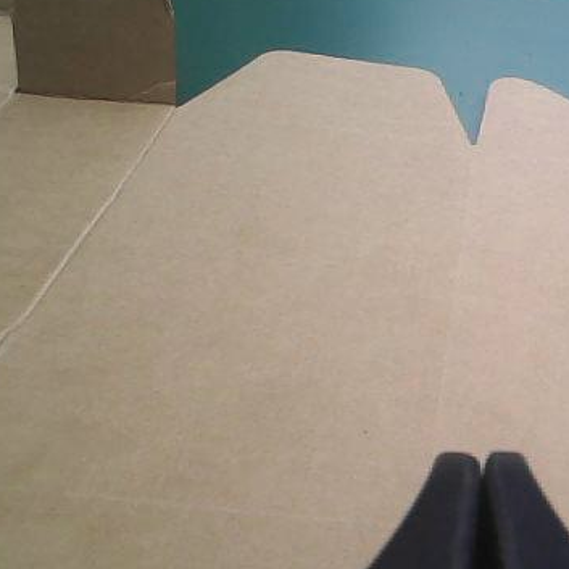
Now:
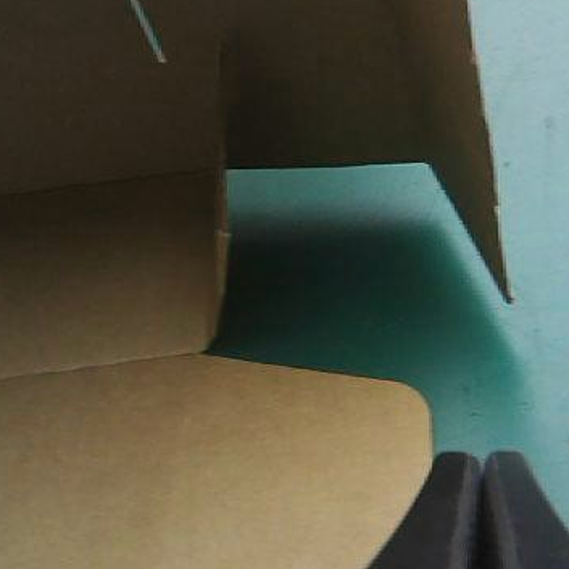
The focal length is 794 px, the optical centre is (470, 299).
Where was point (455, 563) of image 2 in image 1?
on the gripper
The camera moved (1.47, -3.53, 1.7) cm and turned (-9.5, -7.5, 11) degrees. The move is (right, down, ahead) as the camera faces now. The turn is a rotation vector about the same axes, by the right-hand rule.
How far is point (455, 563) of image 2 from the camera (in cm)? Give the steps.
Match in image 1: it moves with the camera, so can't triangulate
Estimated depth ≈ 8.7 cm
